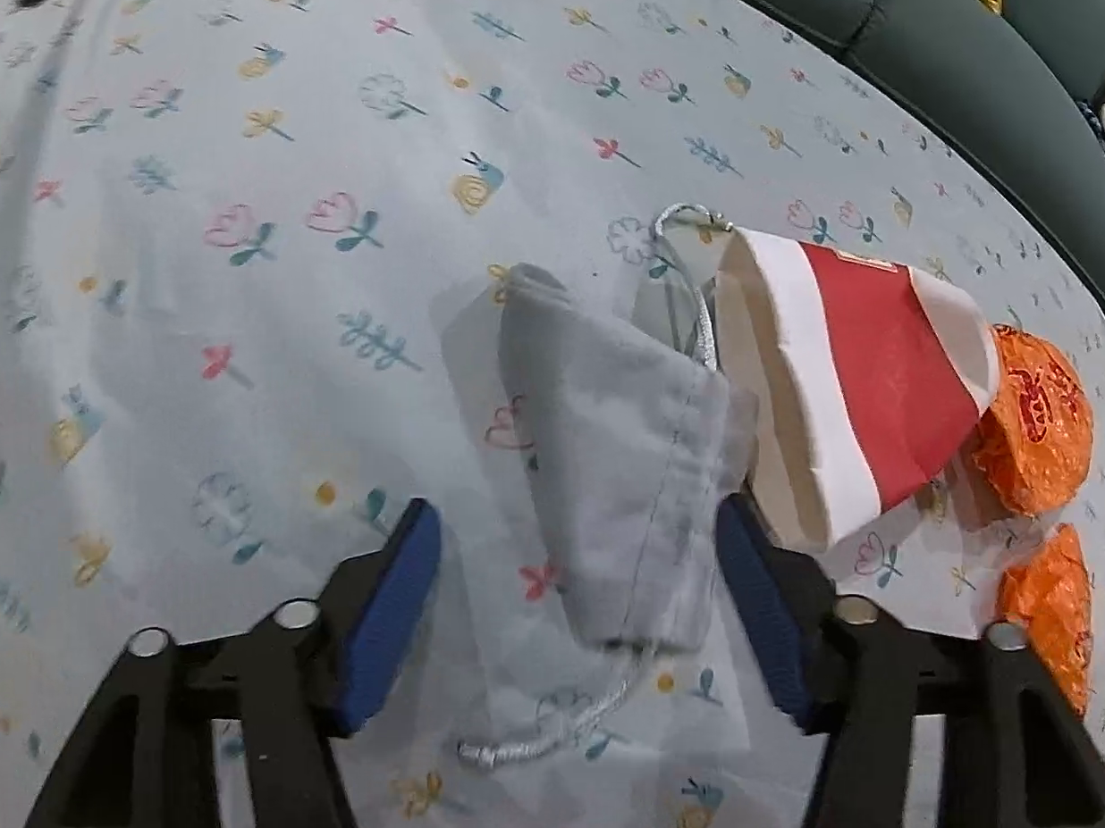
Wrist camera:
**To place a cup beside the paper cup on the side away from the grey pouch, should it go left or right of the paper cup in the image?**
Right

**Which side should I shove the paper cup from, right or left, so it slides out of the frame across the more distant side edge?**
Right

